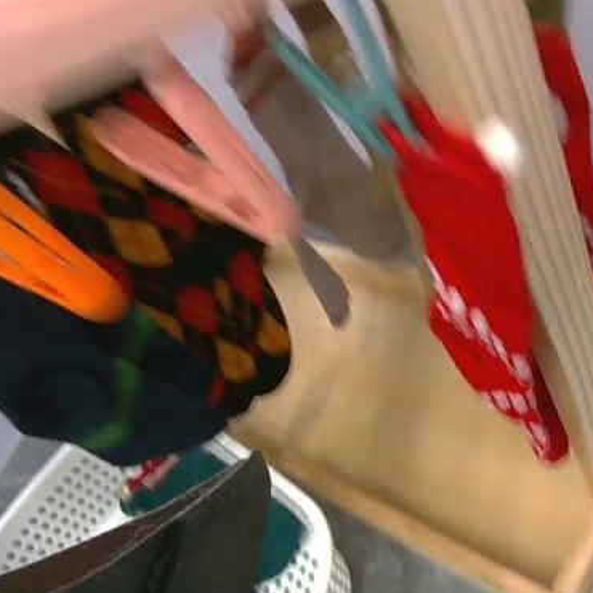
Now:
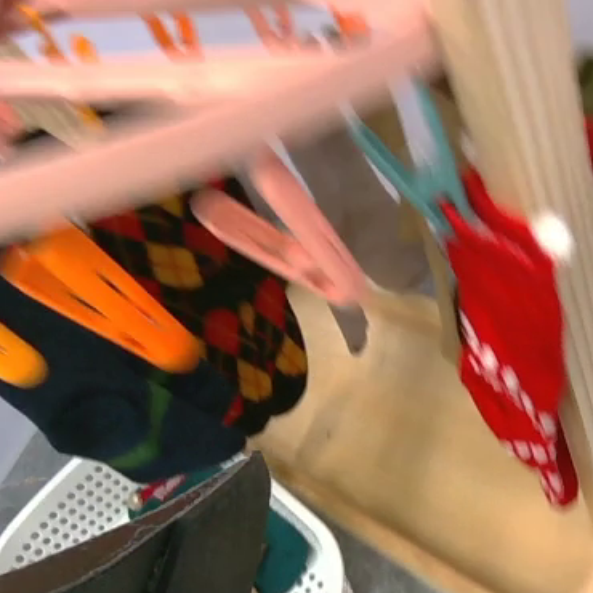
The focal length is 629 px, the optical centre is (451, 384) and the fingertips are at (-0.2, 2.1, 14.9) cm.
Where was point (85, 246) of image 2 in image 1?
out of view
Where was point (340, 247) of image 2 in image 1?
[267, 177]
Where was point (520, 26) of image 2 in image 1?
out of view
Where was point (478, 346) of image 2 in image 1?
[444, 290]
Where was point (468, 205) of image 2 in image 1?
[411, 124]
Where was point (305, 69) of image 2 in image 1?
out of view
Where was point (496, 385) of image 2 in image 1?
[466, 331]
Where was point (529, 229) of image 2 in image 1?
[476, 143]
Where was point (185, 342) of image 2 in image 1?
[111, 291]
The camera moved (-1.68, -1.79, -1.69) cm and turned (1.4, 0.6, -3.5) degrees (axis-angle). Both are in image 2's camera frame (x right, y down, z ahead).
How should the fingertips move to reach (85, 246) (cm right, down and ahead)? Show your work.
In image 1: out of view, so can't triangulate
Depth by eye ≈ 19.0 cm
Right of the camera = (x - centre x) · depth / focal length = (85 - 451) · 19.0 / 629 = -11.1 cm
Down from the camera = (y - centre y) · depth / focal length = (246 - 384) · 19.0 / 629 = -4.2 cm
Offset = (right, down, depth) - fingertips = (-11.1, -4.2, 19.0) - (-0.2, 2.1, 14.9) = (-10.9, -6.3, 4.1) cm
Between the fingers? no
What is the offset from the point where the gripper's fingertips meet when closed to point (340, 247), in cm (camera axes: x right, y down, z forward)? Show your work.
In image 1: (267, 177)
Lens distortion: small
Without the rotation = (267, 177) rotated by (-1.4, -0.6, 3.5) degrees = (274, 182)
Shift in x = 274 - 340 = -66 px
Pixels from centre = 274 - 451 = -177 px
Depth = (focal length · move right - pixels from centre · move ahead) / shift = (629 · (-1.68) - (-177) · (-1.69)) / (-66) = (-1056.72 - 299.13) / (-66) = -1355.85 / (-66) = 20.5 cm
Right of the camera = (x - centre x) · depth / focal length = (340 - 451) · 20.5 / 629 = -3.6 cm
Down from the camera = (y - centre y) · depth / focal length = (247 - 384) · 20.5 / 629 = -4.5 cm
Offset = (right, down, depth) - fingertips = (-3.6, -4.5, 20.5) - (-0.2, 2.1, 14.9) = (-3.4, -6.6, 5.6) cm
Between the fingers? no
